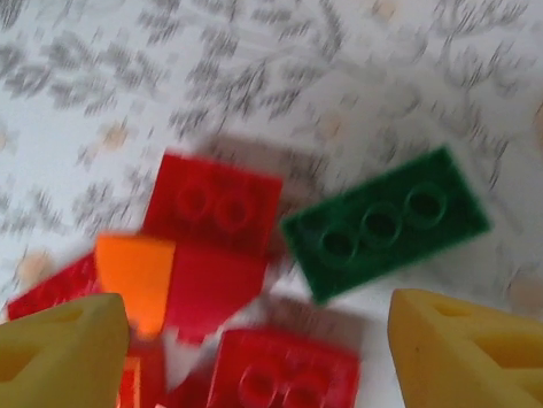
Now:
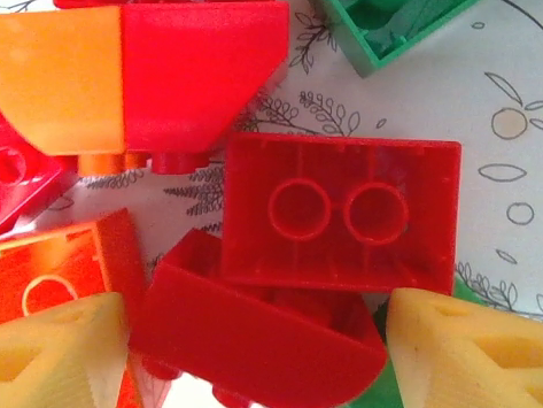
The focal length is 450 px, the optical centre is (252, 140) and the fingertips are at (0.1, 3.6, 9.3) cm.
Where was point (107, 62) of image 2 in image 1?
[163, 274]
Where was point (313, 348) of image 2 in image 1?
out of view
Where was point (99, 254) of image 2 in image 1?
[136, 385]
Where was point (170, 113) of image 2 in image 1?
[191, 309]
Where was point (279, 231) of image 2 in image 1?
[242, 404]
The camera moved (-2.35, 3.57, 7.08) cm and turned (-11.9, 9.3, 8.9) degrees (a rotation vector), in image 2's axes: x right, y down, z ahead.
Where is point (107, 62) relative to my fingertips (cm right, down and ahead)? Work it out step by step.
In image 1: (163, 274)
Lens distortion: small
Without the rotation = (163, 274) rotated by (11.9, -9.3, -8.9) degrees = (105, 198)
Shift in y = 198 - 62 = 136 px
Pixels from centre = 198 - 140 = 58 px
Depth = (focal length × move down - pixels from centre × move ahead) / shift = (450 × 3.57 - 58 × 7.08) / 136 = (1606.5 - 410.64) / 136 = 1195.86 / 136 = 8.8 cm
Right of the camera = (x - centre x) × depth / focal length = (107 - 252) × 8.8 / 450 = -2.8 cm
Down from the camera = (y - centre y) × depth / focal length = (62 - 140) × 8.8 / 450 = -1.5 cm
From the fingertips = (right, down, depth) - fingertips = (-2.8, -1.5, 8.8) - (0.1, 3.6, 9.3) = (-2.9, -5.1, -0.5) cm
Would the fingertips close on that exact spot? no
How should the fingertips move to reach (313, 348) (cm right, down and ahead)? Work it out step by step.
In image 1: out of view, so can't triangulate
Estimated depth ≈ 8.5 cm
Right of the camera = (x - centre x) × depth / focal length = (313 - 252) × 8.5 / 450 = 1.2 cm
Down from the camera = (y - centre y) × depth / focal length = (348 - 140) × 8.5 / 450 = 3.9 cm
From the fingertips = (right, down, depth) - fingertips = (1.2, 3.9, 8.5) - (0.1, 3.6, 9.3) = (1.1, 0.3, -0.8) cm
Would the fingertips close on that exact spot? yes
